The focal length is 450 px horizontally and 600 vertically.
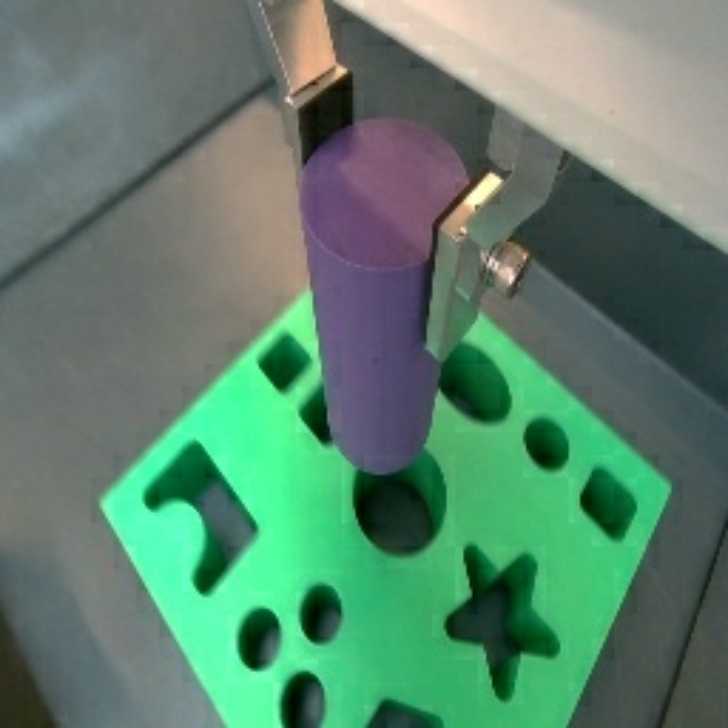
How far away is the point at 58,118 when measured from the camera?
390mm

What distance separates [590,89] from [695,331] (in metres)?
0.325

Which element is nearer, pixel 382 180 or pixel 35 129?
pixel 382 180

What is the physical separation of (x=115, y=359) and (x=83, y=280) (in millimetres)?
76

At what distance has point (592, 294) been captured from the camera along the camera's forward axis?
1.180ft

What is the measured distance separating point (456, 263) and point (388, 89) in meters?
0.359

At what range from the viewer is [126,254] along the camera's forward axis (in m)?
0.390

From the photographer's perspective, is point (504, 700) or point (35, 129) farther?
point (35, 129)

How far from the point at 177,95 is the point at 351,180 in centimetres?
39.6

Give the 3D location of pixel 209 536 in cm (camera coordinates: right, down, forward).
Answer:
(-8.1, 7.2, 24.5)

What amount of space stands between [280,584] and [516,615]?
132 millimetres

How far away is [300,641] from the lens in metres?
0.218

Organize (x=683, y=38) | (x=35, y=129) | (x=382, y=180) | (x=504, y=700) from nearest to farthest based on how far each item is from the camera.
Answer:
(x=683, y=38), (x=382, y=180), (x=504, y=700), (x=35, y=129)

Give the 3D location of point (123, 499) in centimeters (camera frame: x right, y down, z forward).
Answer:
(-13.0, 5.7, 24.7)

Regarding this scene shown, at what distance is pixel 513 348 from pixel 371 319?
192 mm

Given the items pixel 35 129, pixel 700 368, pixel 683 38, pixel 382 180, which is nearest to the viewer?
pixel 683 38

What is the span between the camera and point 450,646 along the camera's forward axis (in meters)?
0.217

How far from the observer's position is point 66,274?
0.381 meters

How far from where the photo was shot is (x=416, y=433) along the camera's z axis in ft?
0.565

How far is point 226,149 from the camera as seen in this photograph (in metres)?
0.448

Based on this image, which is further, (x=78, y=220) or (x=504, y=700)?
(x=78, y=220)

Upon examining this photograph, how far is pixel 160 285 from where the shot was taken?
0.376m

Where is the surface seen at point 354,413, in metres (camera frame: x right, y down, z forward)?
(-0.001, 0.013, 0.159)
